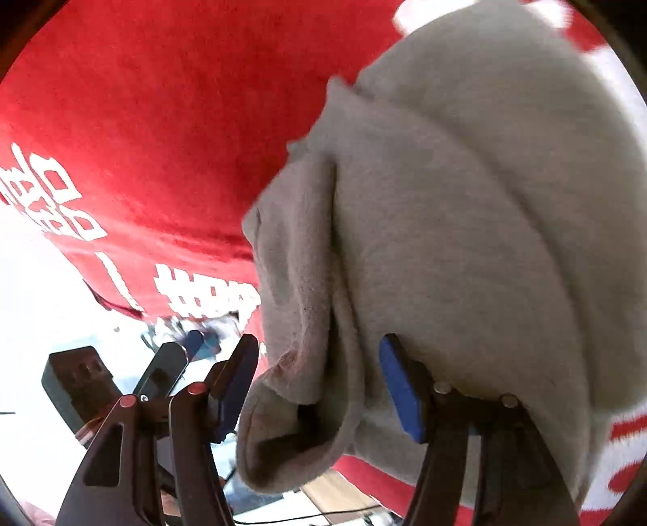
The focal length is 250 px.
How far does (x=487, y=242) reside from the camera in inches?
2.96

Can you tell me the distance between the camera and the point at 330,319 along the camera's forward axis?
0.431 ft

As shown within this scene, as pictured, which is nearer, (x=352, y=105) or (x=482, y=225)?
(x=482, y=225)

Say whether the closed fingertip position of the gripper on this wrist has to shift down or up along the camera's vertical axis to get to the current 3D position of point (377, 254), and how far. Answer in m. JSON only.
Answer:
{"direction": "up", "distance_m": 0.047}

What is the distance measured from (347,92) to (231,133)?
0.118 m

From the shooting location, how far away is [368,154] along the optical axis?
116 millimetres

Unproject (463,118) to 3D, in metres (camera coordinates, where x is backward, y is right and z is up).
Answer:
(-0.070, 0.055, 0.061)

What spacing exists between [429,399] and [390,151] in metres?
0.107

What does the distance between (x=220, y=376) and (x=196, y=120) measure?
0.202 metres

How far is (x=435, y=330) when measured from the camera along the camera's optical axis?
9.5 cm

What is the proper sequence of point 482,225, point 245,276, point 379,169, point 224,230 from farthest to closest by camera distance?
point 245,276
point 224,230
point 379,169
point 482,225

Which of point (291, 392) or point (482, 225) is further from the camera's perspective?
point (291, 392)

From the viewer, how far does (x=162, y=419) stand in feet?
0.205

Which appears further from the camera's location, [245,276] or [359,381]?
[245,276]

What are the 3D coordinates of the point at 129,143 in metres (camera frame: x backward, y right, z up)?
(-0.161, -0.189, 0.132)

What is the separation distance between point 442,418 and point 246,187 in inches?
10.40

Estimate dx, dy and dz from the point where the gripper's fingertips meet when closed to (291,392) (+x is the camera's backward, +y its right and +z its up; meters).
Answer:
(0.009, -0.017, -0.025)

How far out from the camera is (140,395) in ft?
0.343

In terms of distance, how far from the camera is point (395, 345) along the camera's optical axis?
3.92 inches

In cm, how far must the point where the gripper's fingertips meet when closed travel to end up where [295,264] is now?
4.7

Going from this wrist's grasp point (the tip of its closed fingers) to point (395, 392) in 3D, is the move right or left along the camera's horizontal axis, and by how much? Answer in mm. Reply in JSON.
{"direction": "right", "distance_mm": 29}

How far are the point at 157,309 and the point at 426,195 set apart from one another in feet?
3.061

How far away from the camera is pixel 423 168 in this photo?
92 millimetres

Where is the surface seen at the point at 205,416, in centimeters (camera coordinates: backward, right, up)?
(-6.8, -3.9, -4.8)

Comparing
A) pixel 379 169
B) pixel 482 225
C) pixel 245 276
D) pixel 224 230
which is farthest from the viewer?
pixel 245 276

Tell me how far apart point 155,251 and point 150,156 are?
23.9cm

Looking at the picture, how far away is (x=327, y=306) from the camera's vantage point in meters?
0.129
